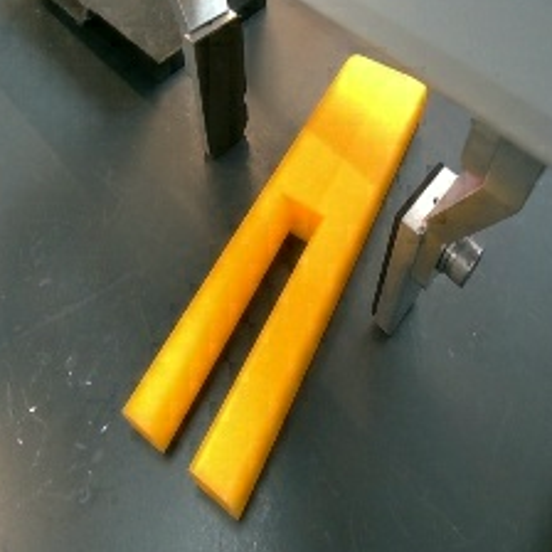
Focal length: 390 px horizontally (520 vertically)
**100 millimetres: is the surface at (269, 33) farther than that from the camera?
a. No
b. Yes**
b

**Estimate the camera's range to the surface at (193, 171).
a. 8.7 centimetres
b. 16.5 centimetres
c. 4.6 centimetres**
b

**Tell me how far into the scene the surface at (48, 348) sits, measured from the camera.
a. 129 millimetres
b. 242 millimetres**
a

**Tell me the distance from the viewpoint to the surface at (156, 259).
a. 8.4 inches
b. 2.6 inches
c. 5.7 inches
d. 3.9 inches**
c

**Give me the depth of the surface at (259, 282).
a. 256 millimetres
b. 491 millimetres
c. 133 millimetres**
c

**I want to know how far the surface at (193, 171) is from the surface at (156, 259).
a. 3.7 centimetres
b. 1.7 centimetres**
a

